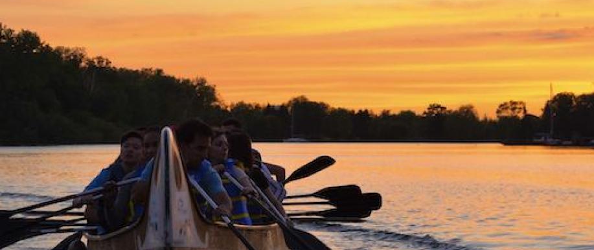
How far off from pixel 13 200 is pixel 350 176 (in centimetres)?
2427

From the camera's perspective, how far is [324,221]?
649 inches

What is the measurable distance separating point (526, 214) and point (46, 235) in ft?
41.6

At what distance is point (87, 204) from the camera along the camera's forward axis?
38.7 feet

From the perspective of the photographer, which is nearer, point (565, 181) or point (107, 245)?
point (107, 245)

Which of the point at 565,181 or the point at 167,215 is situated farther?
the point at 565,181

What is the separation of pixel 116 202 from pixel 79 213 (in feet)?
14.6

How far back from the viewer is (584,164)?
69989 mm

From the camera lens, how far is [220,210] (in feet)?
34.5

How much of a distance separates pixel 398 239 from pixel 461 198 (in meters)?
14.0

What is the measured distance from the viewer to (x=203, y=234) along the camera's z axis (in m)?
10.0

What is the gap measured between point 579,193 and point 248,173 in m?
26.3

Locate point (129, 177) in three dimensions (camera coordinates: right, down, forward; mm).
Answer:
(-1837, 573, 11414)

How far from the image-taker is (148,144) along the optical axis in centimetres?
1130

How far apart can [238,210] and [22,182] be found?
31273mm

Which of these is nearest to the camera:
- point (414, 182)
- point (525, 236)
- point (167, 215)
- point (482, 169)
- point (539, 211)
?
point (167, 215)

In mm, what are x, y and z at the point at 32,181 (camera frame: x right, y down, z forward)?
(-10940, 2340, 42835)

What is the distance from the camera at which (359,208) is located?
17.9 metres

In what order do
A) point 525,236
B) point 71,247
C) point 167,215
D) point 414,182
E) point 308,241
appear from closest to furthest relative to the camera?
point 167,215 → point 308,241 → point 71,247 → point 525,236 → point 414,182

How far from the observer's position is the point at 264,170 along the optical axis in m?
15.3

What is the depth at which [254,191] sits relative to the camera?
39.1ft

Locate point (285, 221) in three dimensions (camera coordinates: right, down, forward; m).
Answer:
(-0.15, 1.20, 12.99)

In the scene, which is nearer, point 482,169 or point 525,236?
point 525,236
